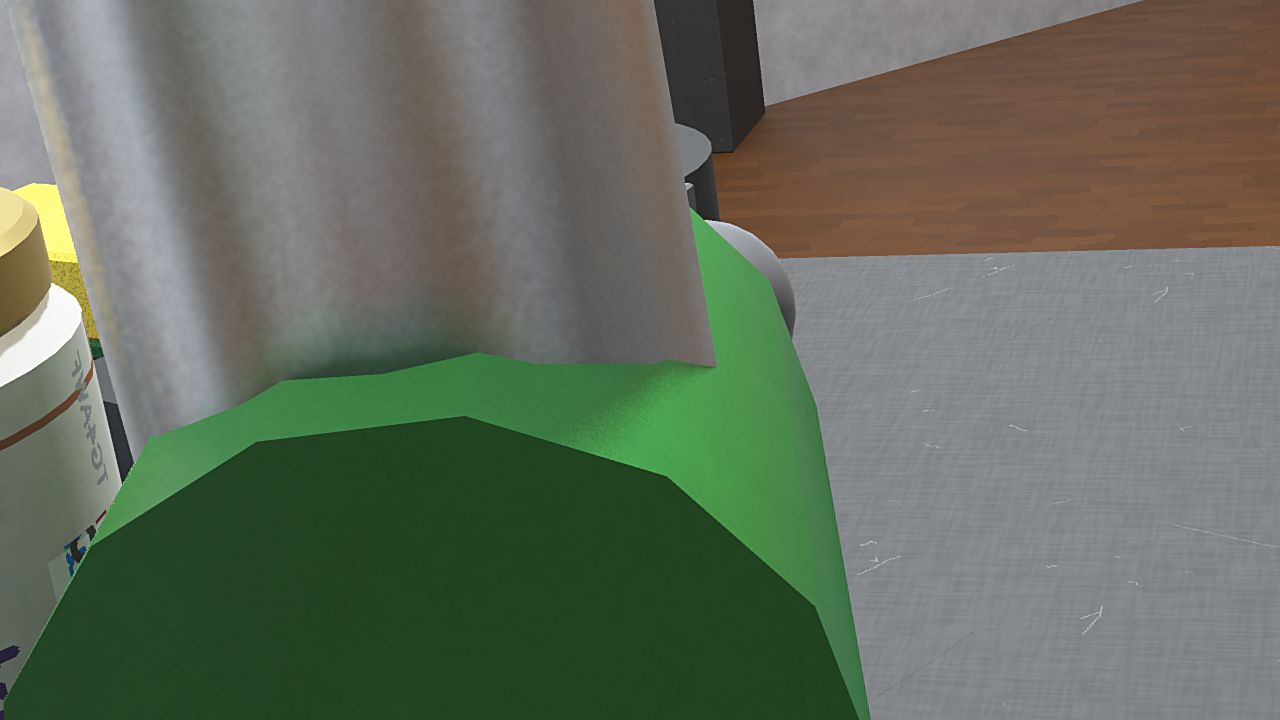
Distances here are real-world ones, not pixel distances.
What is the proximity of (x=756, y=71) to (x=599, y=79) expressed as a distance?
3.417 metres

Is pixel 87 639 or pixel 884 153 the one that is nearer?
pixel 87 639

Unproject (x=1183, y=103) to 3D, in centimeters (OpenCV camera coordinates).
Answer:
(84.3, -39.8, 344.0)

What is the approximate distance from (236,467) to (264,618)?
1.8 centimetres

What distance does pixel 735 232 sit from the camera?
58.2 centimetres

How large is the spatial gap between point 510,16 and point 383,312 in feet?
0.116

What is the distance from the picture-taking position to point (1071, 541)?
496 mm

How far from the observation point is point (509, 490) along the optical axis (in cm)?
23.6

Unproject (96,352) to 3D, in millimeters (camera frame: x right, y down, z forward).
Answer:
(-170, -2, 693)

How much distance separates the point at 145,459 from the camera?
0.846 ft

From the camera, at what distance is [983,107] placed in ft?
11.689

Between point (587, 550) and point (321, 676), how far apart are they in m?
0.033

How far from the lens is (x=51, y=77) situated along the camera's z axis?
251 millimetres

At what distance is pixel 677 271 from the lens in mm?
270

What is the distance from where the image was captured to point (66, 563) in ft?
1.196

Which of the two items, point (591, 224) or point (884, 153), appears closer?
point (591, 224)

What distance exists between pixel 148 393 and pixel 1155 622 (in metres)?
0.261

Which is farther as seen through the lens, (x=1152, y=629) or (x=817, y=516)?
(x=1152, y=629)

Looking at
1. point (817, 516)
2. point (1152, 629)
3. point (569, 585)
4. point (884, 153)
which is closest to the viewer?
point (569, 585)

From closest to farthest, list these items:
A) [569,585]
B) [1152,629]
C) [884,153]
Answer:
[569,585] < [1152,629] < [884,153]

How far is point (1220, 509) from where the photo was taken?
1.646 feet

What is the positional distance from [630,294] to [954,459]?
297 mm

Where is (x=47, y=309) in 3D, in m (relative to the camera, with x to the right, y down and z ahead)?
(-0.099, -0.008, 0.370)
